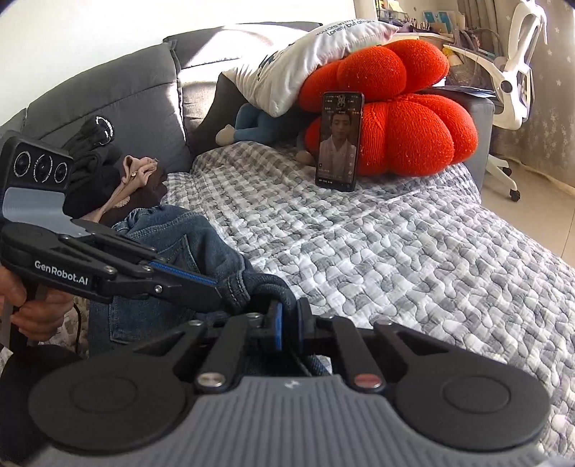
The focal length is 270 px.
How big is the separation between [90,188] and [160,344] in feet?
1.538

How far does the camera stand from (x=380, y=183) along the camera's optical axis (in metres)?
0.439

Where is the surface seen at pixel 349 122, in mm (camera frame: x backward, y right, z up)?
(-380, 92, 179)

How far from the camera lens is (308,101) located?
487 mm

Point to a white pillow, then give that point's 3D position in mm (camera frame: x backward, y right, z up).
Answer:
(306, 61), at (-450, 32, 354)

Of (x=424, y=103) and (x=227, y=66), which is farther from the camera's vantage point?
(x=227, y=66)

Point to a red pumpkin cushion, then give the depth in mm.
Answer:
(406, 126), 361 mm

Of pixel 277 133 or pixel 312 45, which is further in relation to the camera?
pixel 277 133

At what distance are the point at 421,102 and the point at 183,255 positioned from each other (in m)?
0.469

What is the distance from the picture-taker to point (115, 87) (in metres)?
0.559

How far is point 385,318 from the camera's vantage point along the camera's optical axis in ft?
0.714

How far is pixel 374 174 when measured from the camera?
42.2 cm

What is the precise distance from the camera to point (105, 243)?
16.0 cm

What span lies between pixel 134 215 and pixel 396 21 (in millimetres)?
1395

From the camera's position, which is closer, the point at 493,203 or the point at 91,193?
the point at 91,193

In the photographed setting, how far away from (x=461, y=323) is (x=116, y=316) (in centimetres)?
31.8

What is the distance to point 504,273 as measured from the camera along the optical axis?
0.728 ft

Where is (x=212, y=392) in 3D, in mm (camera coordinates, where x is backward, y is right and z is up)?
(-50, -17, -34)

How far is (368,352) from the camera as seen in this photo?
2.75 inches

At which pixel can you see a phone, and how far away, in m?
[338,140], 0.400 m

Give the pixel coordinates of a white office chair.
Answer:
[514,75]
